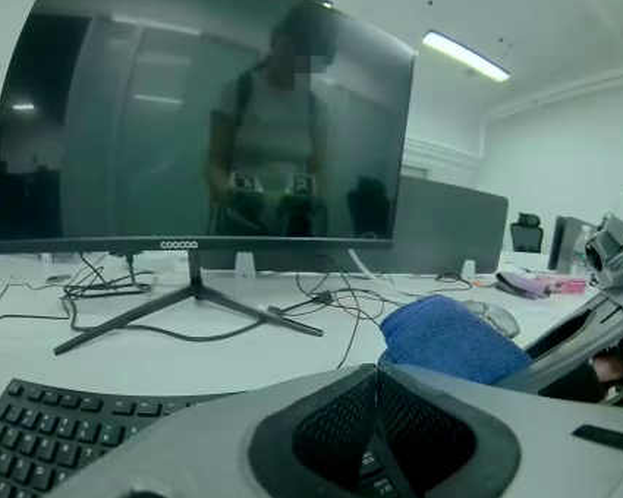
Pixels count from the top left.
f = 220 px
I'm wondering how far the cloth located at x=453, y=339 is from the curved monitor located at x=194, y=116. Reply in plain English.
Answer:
Straight-line distance, the curved monitor located at x=194, y=116 to the cloth located at x=453, y=339: 13.1 in.
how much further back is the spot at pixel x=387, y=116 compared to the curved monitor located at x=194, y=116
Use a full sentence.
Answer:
The distance from the camera to the spot at pixel x=387, y=116 minus the distance to the curved monitor located at x=194, y=116 comes out to 2.7 in.
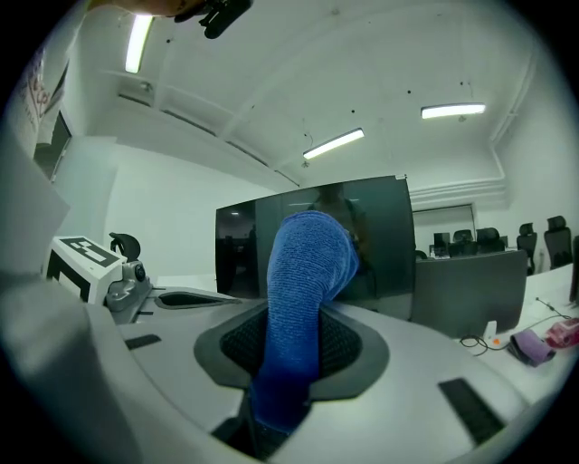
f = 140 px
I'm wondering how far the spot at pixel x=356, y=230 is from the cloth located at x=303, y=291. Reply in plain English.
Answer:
Straight-line distance, the cloth located at x=303, y=291 to the spot at pixel x=356, y=230: 9.7 in.
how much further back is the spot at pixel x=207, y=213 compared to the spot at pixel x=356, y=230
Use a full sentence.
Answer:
The distance from the camera to the spot at pixel x=207, y=213 minus the distance to the spot at pixel x=356, y=230 comes out to 74.4 in.
